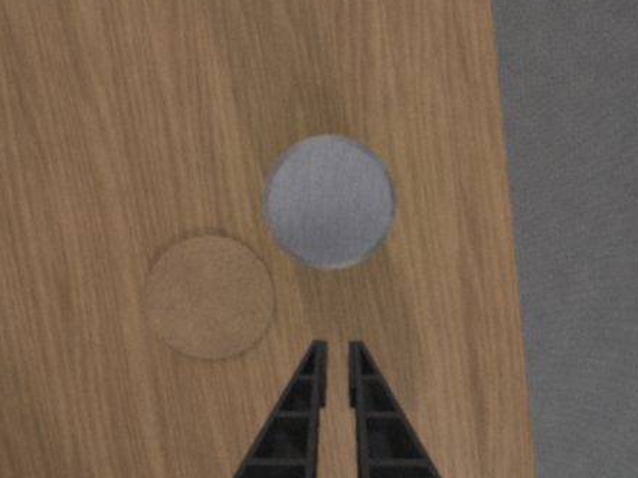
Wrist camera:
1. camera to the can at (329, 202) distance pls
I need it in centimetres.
24.5 centimetres
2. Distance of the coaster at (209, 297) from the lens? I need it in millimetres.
356 millimetres
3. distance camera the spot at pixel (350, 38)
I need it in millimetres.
340 millimetres
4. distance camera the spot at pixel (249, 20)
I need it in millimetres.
337 millimetres
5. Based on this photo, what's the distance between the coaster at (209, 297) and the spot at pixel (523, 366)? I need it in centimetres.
26.5 centimetres
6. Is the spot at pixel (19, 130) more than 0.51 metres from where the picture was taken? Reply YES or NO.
NO
